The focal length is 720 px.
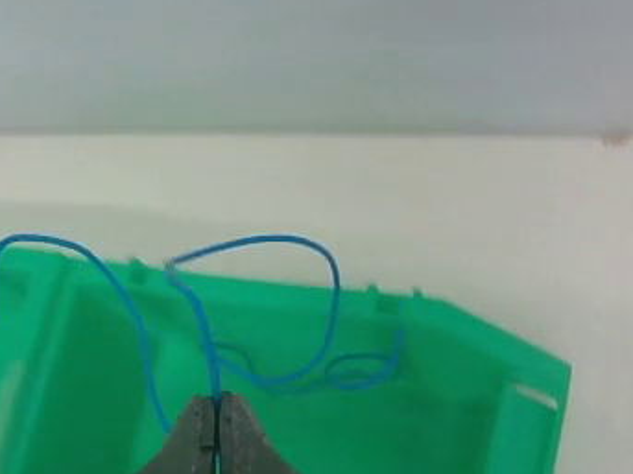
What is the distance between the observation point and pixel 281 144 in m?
0.354

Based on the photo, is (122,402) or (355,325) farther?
(122,402)

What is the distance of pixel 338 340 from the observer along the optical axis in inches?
10.16

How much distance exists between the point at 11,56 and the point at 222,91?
9.9 cm

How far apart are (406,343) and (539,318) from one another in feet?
0.240

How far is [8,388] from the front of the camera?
9.48 inches

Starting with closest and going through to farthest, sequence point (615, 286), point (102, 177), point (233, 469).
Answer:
point (233, 469) → point (615, 286) → point (102, 177)

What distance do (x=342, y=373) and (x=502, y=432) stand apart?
74 mm

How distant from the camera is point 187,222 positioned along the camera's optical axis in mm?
350

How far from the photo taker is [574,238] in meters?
0.302

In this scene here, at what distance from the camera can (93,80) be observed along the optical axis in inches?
13.18

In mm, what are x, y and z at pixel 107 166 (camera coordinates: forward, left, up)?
(376, 110, 37)

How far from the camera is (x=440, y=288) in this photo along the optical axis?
0.307 metres

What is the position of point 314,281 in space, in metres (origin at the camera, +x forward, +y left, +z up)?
(0.322, 0.001, -0.020)

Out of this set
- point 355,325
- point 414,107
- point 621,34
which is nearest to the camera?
point 355,325

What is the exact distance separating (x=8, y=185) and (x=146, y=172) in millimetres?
86

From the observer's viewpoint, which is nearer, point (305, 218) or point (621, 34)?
point (621, 34)

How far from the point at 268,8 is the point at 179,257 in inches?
4.93

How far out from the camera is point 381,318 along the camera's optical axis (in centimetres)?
23.1

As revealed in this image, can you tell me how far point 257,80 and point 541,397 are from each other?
0.172 meters

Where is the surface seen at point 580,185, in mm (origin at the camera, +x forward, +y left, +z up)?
(311, -105, 20)

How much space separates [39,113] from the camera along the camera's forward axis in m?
0.373

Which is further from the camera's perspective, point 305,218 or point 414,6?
point 305,218
